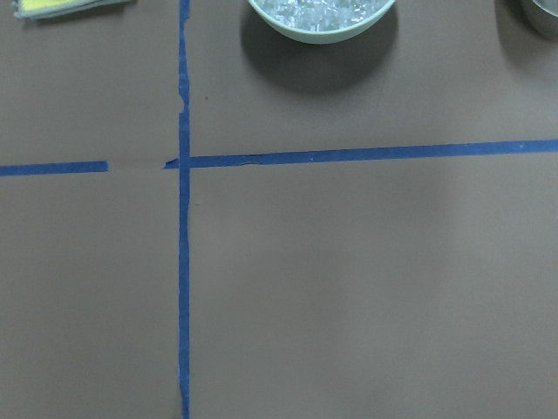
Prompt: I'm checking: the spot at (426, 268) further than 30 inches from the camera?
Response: no

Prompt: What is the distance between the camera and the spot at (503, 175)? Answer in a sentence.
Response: By my estimate, the spot at (503, 175) is 12.9 inches from the camera.

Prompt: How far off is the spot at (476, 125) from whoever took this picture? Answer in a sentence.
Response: Measured from the camera, the spot at (476, 125) is 13.1 inches away.

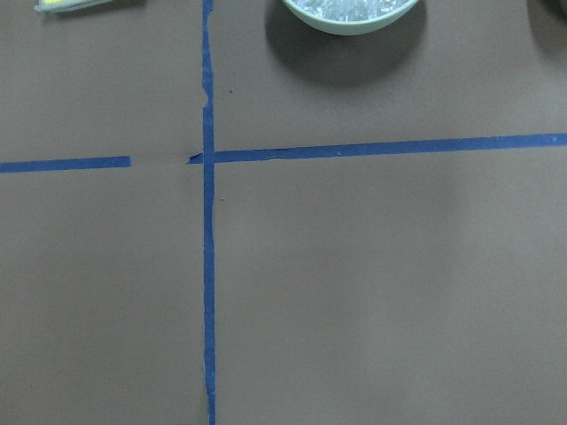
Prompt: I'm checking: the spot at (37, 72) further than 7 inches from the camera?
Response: yes

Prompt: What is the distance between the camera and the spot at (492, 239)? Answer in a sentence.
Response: By my estimate, the spot at (492, 239) is 12.9 inches from the camera.

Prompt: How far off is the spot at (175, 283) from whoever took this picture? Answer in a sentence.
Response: Measured from the camera, the spot at (175, 283) is 14.0 inches away.

